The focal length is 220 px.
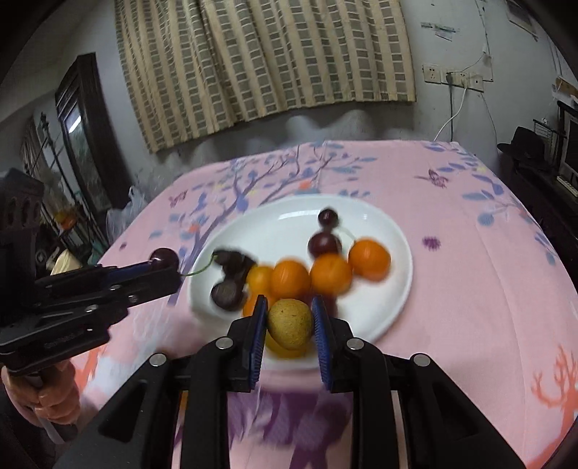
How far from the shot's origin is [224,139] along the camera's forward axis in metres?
1.033

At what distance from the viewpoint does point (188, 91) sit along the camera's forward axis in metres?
0.750

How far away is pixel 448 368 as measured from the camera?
0.134 meters

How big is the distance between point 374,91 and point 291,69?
1.193ft

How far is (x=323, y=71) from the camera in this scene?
689 mm

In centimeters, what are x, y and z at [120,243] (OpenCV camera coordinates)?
(-42.4, -0.5, 43.6)

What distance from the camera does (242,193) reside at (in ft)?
1.481

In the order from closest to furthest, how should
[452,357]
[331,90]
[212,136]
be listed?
[452,357], [331,90], [212,136]

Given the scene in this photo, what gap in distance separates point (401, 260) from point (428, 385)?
179mm

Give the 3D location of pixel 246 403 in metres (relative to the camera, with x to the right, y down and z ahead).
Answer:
(-0.039, 0.140, 0.159)

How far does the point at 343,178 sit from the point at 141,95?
1.269m

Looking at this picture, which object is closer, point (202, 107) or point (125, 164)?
point (202, 107)

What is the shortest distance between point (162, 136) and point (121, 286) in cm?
127.3

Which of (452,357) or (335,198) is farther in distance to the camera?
(335,198)

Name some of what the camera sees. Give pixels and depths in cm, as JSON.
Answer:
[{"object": "yellow-brown round fruit", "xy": [289, 323], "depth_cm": 10.7}, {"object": "plate", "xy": [390, 307], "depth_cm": 17.7}]

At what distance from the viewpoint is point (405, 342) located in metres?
0.168

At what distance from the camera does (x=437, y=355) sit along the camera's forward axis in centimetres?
14.7

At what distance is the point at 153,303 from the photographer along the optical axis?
276 millimetres
